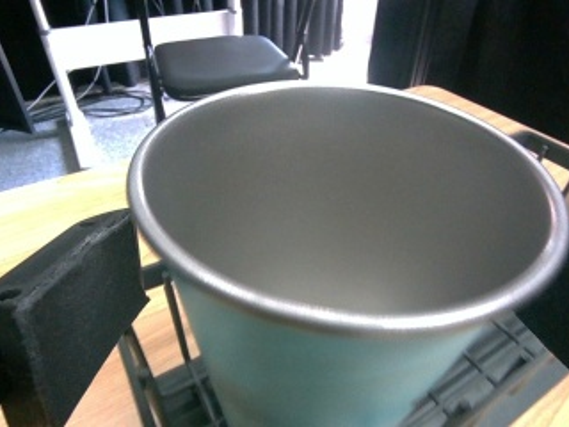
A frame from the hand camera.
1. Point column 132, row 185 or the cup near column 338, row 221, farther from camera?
The cup near column 338, row 221.
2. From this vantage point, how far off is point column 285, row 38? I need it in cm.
214.0cm.
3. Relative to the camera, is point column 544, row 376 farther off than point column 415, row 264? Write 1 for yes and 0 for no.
1
